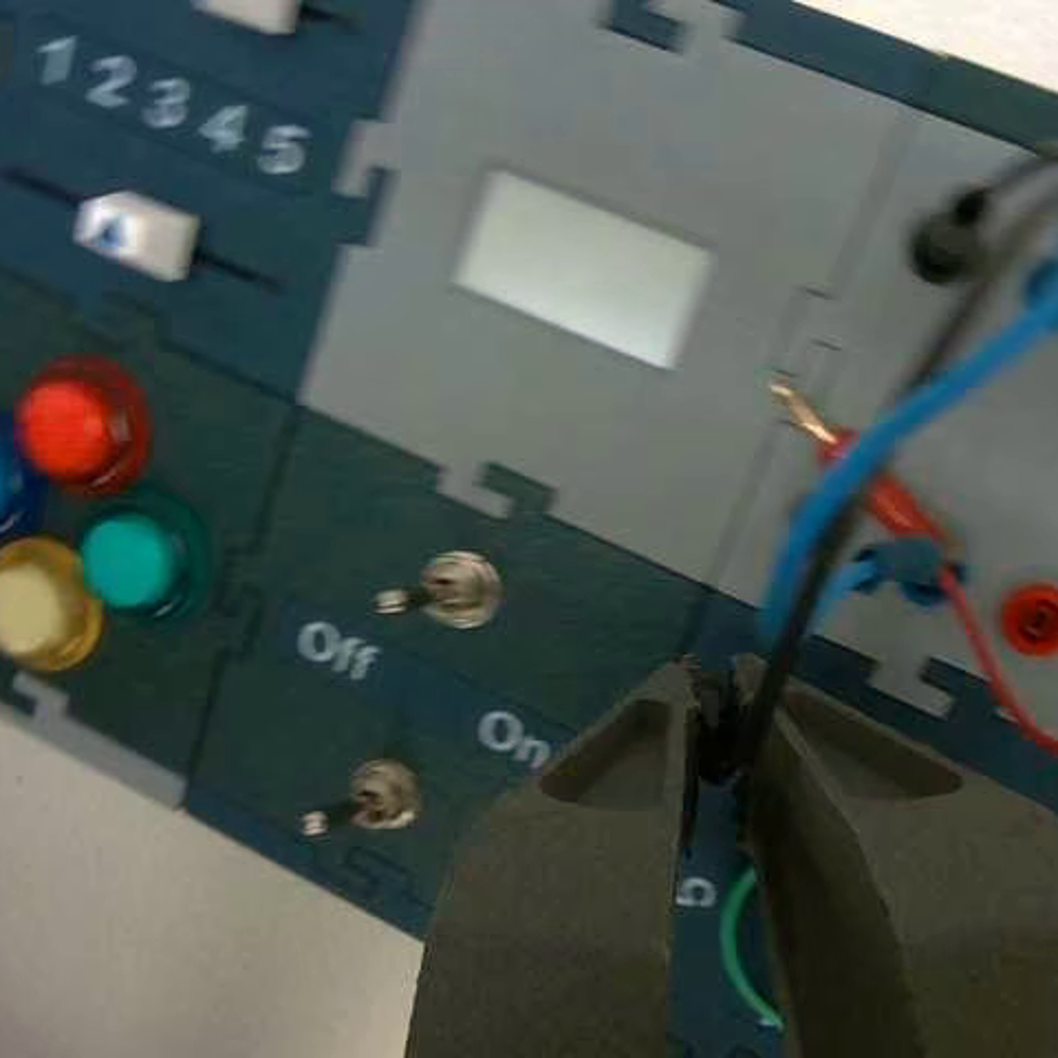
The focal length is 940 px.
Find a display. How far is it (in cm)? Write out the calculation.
Position in the image: (587, 270)
Opposite edges: (471, 224), (696, 314)
Size in the image = √((696 − 471)² + (314 − 224)²) = 242 px
True size ≈ 5.1 cm
Distance from the camera = focal length × true size ÷ size in the image = 940 × 5.1 ÷ 242 = 19.8 cm
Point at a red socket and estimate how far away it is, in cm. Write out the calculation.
Position in the image: (1039, 616)
Opposite edges: (1039, 583), (1039, 655)
Size in the image = 655 − 583 = 72 px
True size ≈ 1.4 cm
Distance from the camera = focal length × true size ÷ size in the image = 940 × 1.4 ÷ 72 = 18.3 cm
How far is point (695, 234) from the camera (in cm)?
18.4
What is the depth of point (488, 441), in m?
0.20
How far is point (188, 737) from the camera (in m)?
0.23
